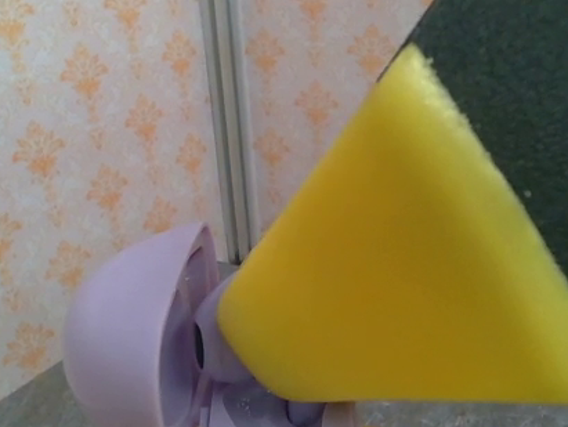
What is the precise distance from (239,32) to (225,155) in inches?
6.20

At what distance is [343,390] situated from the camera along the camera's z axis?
0.191 feet

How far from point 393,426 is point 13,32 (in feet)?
1.589

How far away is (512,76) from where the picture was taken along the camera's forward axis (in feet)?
0.140

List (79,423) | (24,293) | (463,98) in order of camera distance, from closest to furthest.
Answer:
1. (463,98)
2. (79,423)
3. (24,293)

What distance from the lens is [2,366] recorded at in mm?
517

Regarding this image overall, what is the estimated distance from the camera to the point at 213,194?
0.768 m

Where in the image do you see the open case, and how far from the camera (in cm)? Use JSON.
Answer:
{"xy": [133, 350], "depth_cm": 5.8}

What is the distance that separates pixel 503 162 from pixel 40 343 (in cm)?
59.6

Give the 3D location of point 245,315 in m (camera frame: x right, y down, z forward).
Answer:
(-0.004, 0.012, 0.061)

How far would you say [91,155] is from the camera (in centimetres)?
58.1

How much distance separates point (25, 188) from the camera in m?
0.520

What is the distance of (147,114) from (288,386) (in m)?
0.616

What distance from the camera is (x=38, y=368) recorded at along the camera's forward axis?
1.818 feet

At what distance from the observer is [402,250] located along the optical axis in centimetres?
4.8

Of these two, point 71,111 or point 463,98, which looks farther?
point 71,111

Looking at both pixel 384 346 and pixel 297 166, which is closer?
pixel 384 346

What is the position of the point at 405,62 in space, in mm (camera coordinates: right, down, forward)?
(10, -12, 44)
